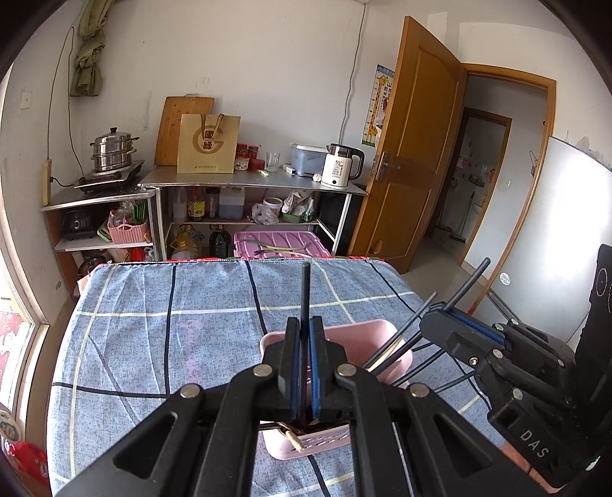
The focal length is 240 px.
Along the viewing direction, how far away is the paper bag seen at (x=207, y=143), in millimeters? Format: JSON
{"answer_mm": 1022}
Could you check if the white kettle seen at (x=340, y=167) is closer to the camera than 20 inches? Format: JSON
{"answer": false}
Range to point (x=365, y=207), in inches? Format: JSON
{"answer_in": 53.6}
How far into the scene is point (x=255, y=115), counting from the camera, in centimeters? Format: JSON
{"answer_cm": 124.4}
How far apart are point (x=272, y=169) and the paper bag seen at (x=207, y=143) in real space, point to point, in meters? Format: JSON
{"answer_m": 0.446}
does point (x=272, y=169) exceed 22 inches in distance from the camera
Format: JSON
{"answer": true}
